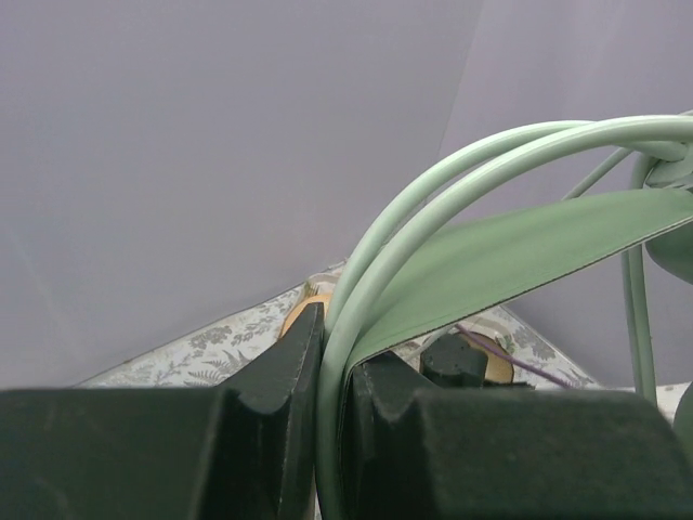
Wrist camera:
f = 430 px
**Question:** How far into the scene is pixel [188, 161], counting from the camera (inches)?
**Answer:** 24.9

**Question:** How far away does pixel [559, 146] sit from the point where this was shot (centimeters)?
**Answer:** 10.1

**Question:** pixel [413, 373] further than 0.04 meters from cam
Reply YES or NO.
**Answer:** YES

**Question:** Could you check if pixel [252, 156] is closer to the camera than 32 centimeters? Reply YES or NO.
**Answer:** NO

